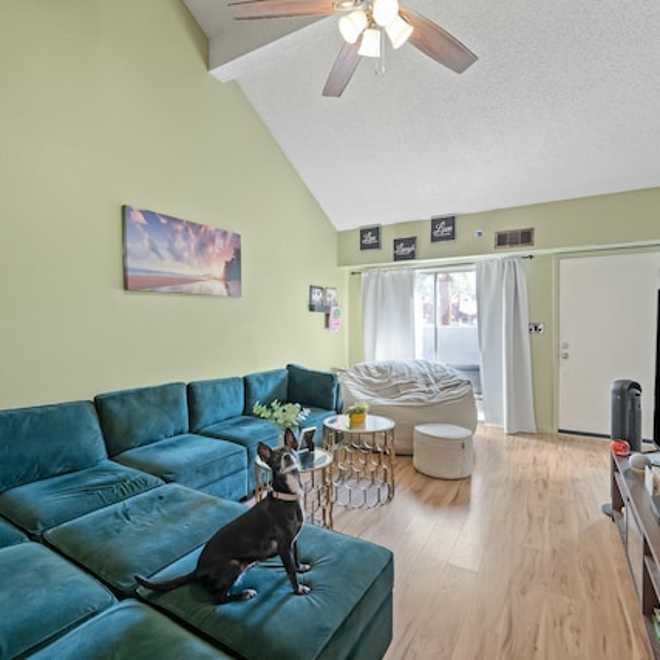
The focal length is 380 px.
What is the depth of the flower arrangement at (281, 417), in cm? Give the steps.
Endpoints: (252, 408), (308, 416)
Physical span ≈ 37.3 cm
Span in pixels = √((308 - 252)² + (416 - 408)²) = 57 px
Distance from the camera = focal length · physical span / span in pixels = 380 · 37.3 / 57 = 248.7 cm
